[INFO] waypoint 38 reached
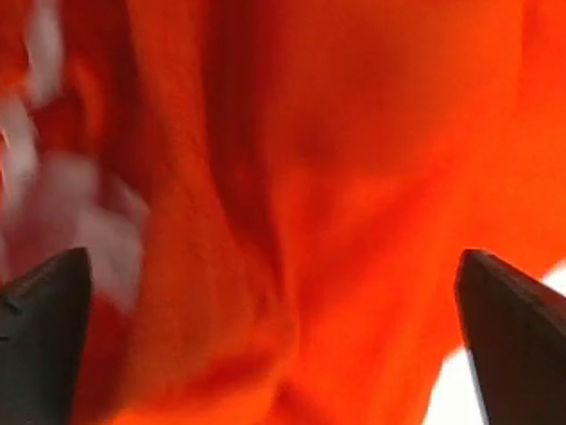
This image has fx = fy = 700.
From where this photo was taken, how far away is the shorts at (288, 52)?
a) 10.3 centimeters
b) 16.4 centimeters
b)
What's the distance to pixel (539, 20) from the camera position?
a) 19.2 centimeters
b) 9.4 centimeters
a)
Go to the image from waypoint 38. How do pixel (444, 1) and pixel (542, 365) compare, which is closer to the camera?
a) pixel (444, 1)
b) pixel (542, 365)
b)
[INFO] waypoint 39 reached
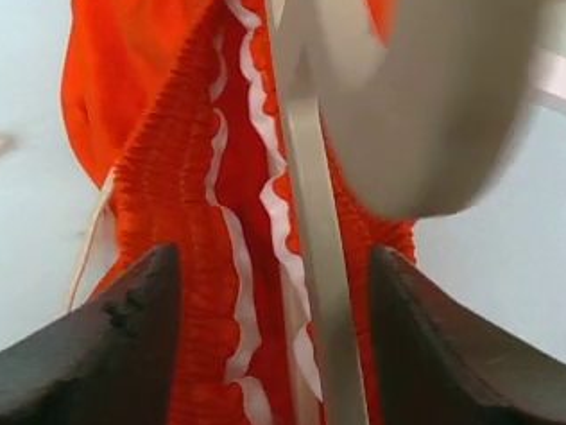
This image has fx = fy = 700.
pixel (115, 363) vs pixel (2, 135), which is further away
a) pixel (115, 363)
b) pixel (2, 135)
b)
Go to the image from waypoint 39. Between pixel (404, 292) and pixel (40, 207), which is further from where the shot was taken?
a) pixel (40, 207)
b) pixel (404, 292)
a)
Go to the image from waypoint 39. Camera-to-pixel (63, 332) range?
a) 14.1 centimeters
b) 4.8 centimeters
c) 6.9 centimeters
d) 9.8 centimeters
d)
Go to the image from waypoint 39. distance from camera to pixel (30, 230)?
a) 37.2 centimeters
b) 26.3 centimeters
a)
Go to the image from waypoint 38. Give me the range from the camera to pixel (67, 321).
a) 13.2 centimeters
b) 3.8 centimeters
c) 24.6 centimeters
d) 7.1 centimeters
a)
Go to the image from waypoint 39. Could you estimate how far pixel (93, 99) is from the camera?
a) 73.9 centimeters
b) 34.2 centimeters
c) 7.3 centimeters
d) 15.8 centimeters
b)
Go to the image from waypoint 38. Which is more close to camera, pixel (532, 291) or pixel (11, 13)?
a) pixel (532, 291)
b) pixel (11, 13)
a)
